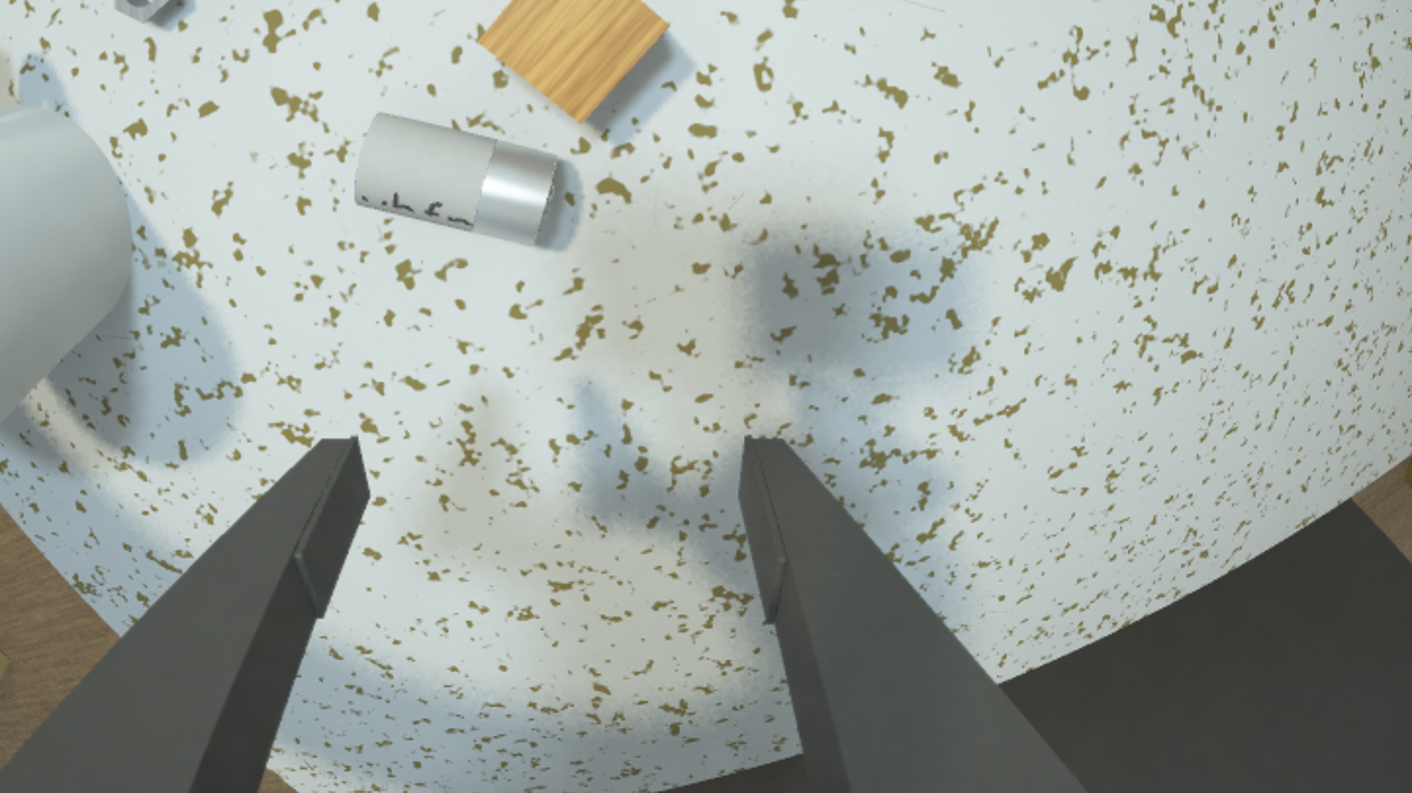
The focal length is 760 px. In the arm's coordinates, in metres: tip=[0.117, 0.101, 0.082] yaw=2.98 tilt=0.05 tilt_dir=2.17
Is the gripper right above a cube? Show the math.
Cube: at (572, 32)
Spot straight below the gripper: (562, 224)
Error right in the picture: about 0.004 m
Error up in the picture: about 0.059 m
Picture right, in the arm's axes = (cos(yaw), sin(yaw)) = (cos(2.98), sin(2.98)) = (-0.987, 0.161)
Picture up, in the arm's axes = (-sin(yaw), cos(yaw)) = (-0.161, -0.987)
Move = error right * picture right + error up * picture up = 0.004 * (-0.987, 0.161) + 0.059 * (-0.161, -0.987) = (-0.013, -0.058) m
Goal = tip + move = (0.117, 0.101) + (-0.013, -0.058) = (0.104, 0.043) m
Length of the move = sqrt((-0.013)^2 + (-0.058)^2) = 0.059 m
Lined up (within 0.02 m)? 0.059 >= 0.02, so no
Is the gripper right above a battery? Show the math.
Battery: at (455, 179)
Spot straight below the gripper: (562, 224)
Error right in the picture: about -0.026 m
Error up in the picture: about 0.022 m
Picture right, in the arm's axes = (cos(yaw), sin(yaw)) = (cos(2.98), sin(2.98)) = (-0.987, 0.161)
Picture up, in the arm's axes = (-sin(yaw), cos(yaw)) = (-0.161, -0.987)
Move = error right * picture right + error up * picture up = -0.026 * (-0.987, 0.161) + 0.022 * (-0.161, -0.987) = (0.022, -0.026) m
Goal = tip + move = (0.117, 0.101) + (0.022, -0.026) = (0.139, 0.075) m
Length of the move = sqrt(0.022^2 + (-0.026)^2) = 0.034 m
Lined up (within 0.02 m)? 0.034 >= 0.02, so no
